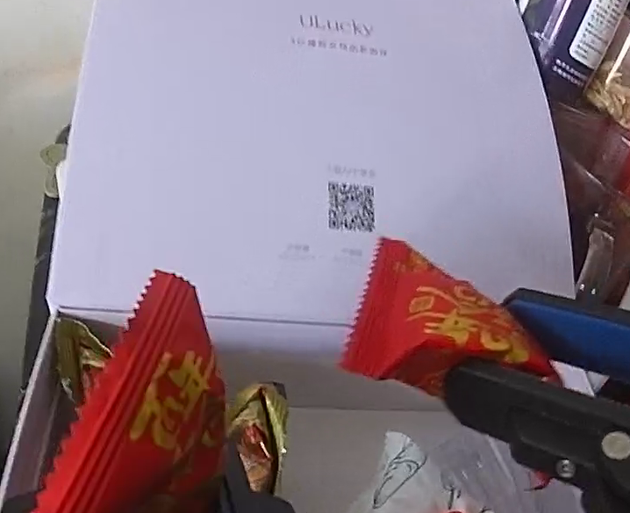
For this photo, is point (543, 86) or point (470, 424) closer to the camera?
point (470, 424)
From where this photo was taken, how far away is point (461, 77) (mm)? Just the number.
242
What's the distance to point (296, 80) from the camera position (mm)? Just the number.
221
